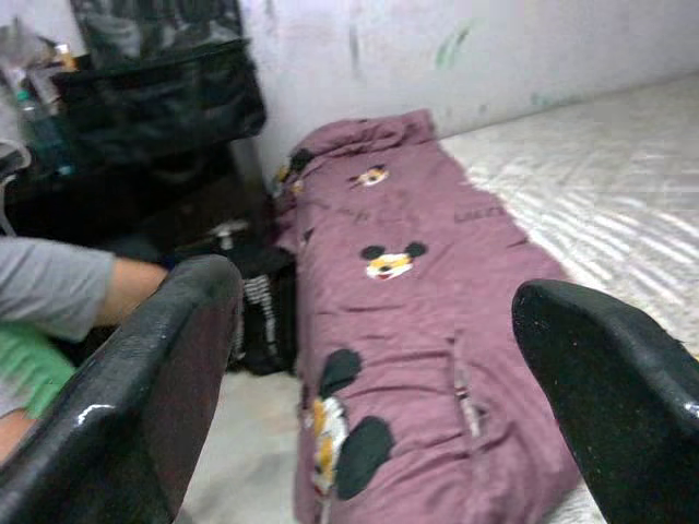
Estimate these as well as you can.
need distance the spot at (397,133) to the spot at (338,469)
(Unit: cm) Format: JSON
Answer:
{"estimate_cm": 109.7}
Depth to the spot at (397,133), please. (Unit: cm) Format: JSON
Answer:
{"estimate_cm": 139.2}
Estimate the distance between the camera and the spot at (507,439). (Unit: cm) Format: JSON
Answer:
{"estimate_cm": 42.6}
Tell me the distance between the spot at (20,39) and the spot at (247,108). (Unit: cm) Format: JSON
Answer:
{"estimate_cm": 64.7}
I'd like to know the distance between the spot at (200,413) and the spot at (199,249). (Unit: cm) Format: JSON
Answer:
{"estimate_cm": 119.6}
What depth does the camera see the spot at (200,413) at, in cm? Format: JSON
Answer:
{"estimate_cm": 8.0}
